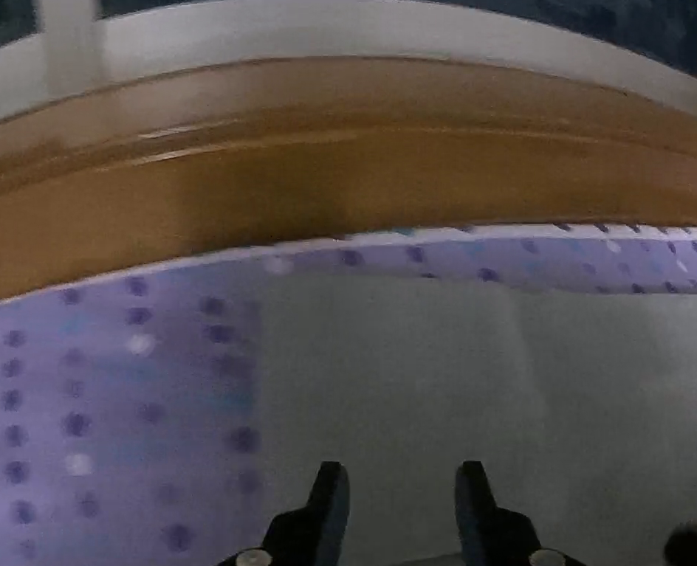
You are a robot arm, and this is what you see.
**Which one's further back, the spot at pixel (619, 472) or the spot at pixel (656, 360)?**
The spot at pixel (656, 360).

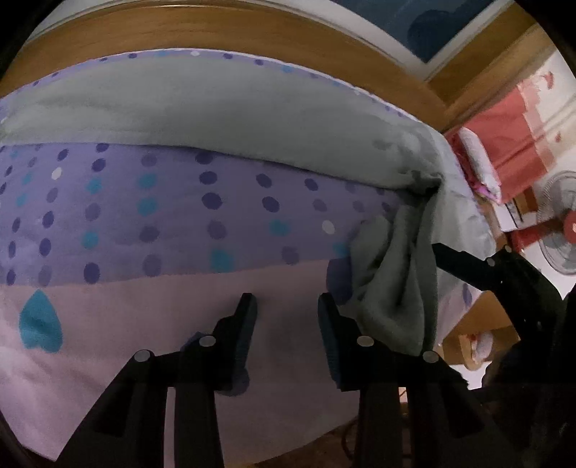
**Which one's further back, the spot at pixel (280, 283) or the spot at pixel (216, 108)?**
The spot at pixel (216, 108).

